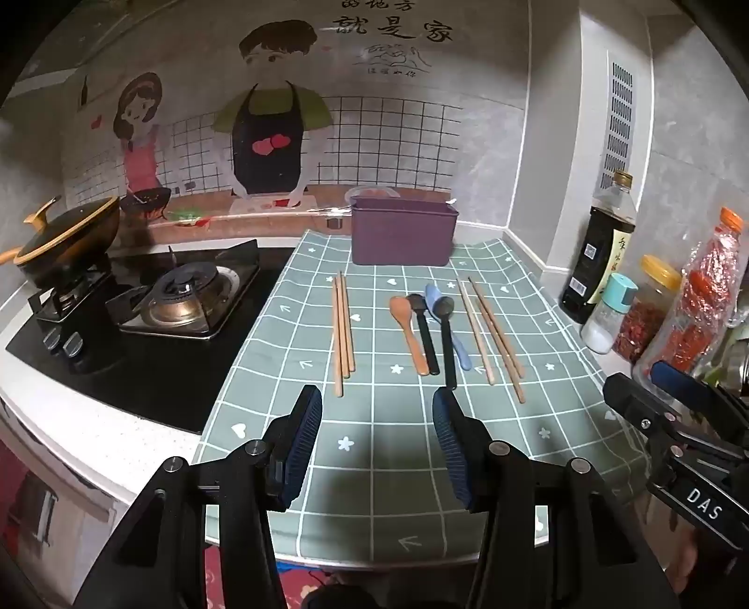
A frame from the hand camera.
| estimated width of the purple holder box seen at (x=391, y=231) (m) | 0.182 |
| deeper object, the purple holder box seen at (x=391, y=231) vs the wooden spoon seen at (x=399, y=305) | purple holder box |
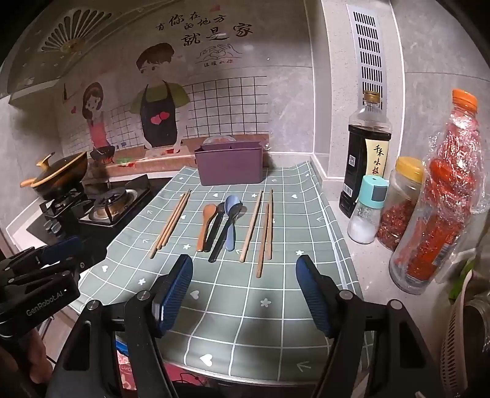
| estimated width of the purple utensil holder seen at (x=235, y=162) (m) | 0.182 |
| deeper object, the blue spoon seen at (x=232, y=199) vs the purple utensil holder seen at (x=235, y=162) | purple utensil holder |
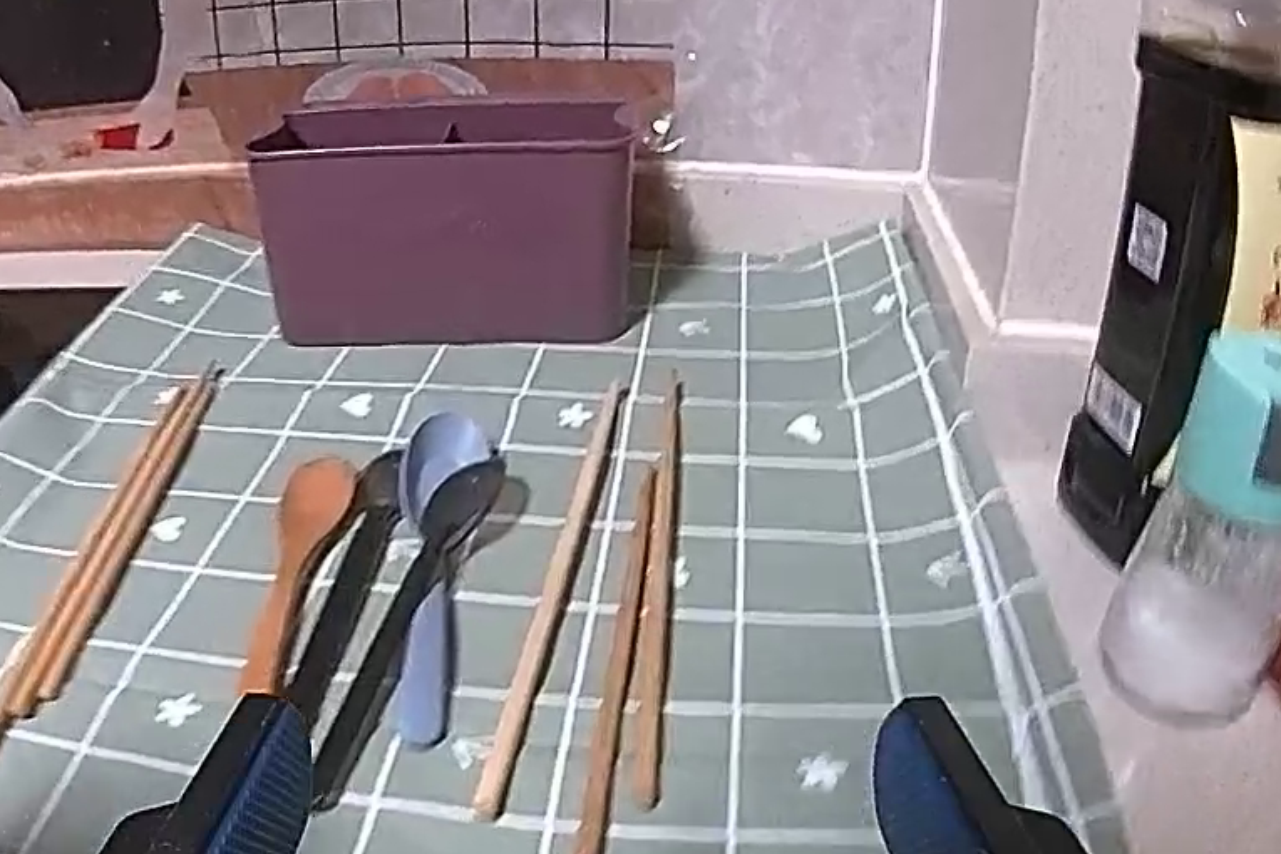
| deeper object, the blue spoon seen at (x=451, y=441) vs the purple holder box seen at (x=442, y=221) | purple holder box |
